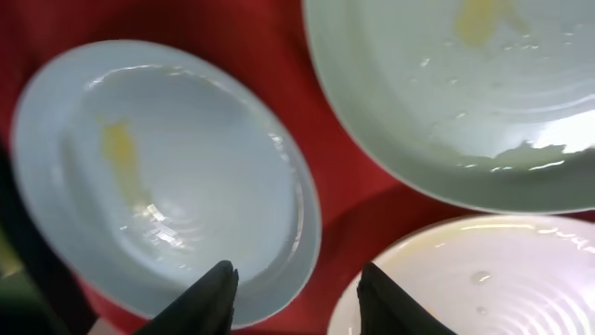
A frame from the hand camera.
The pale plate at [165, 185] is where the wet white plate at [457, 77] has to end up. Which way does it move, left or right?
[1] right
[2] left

[2] left

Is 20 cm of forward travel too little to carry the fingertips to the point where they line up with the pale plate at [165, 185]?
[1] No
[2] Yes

[1] No

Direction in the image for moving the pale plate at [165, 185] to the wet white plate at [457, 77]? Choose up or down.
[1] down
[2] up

[2] up

